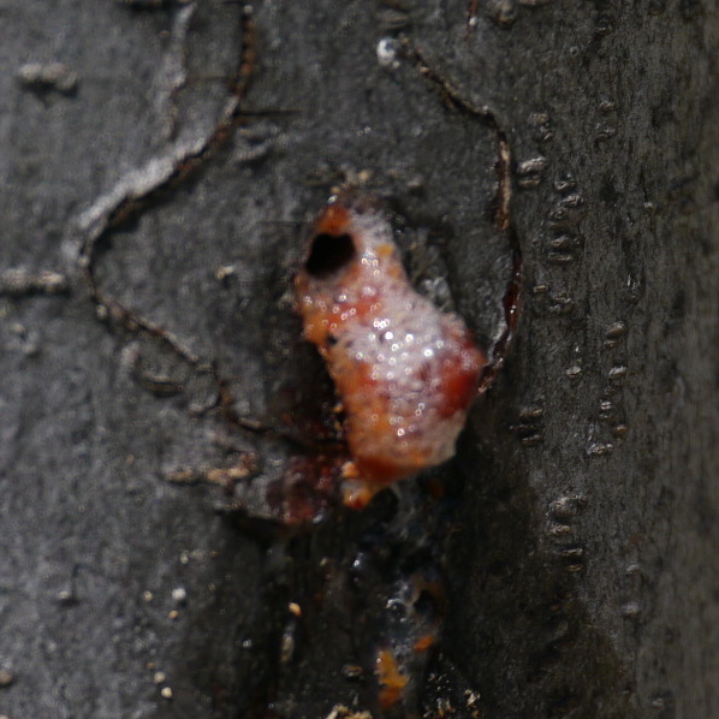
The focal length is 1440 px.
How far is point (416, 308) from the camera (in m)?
0.150
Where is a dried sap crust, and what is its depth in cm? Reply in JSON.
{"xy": [385, 346], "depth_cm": 15.1}
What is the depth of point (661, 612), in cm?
18.7
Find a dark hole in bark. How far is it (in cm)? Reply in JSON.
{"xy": [330, 254], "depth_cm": 15.0}
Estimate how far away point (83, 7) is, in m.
0.131
